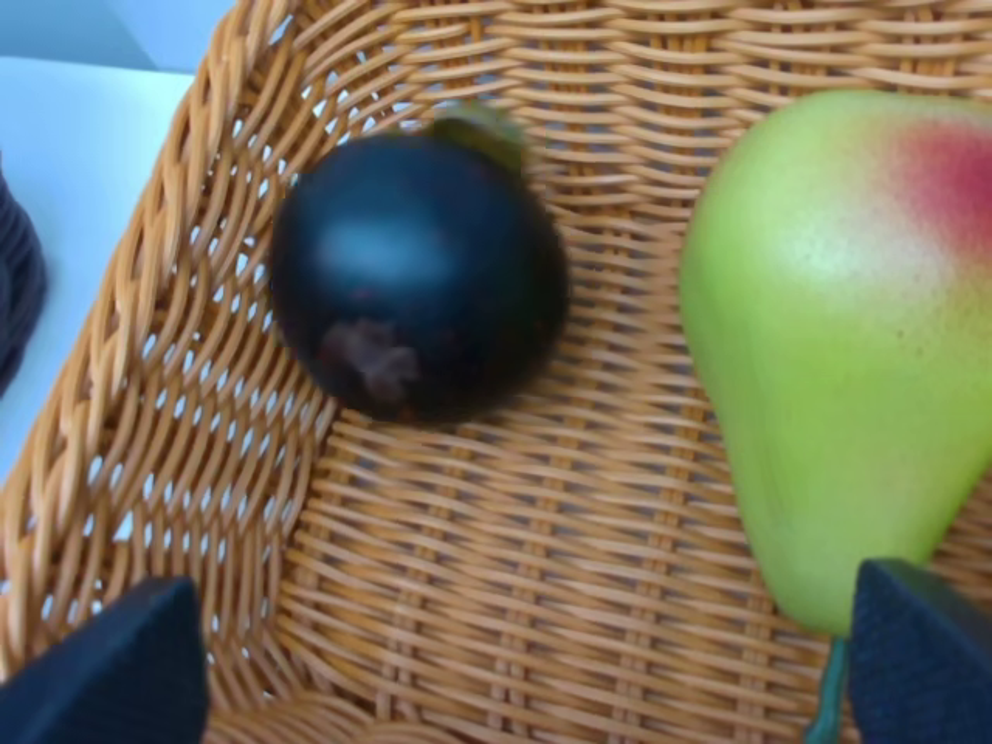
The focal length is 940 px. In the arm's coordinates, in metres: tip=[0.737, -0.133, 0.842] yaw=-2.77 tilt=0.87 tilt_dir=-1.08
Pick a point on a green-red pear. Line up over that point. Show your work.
Green-red pear: pixel (847, 341)
Where the gripper would land: (558, 706)
Error right in the image ≈ 0.054 m
Error up in the image ≈ 0.049 m
Image right, in the arm's axes = (cos(yaw), sin(yaw)) = (cos(-2.77), sin(-2.77)) = (-0.932, -0.363)
Image up, in the arm's axes = (-sin(yaw), cos(yaw)) = (0.363, -0.932)
Move = error right * image right + error up * image up = 0.054 * (-0.932, -0.363) + 0.049 * (0.363, -0.932) = (-0.033, -0.065) m
Goal = tip + move = (0.737, -0.133) + (-0.033, -0.065) = (0.704, -0.198) m
Distance to move = sqrt((-0.033)^2 + (-0.065)^2) = 0.073 m
Lined up before moving (within 0.02 m)? 0.073 >= 0.02, so no
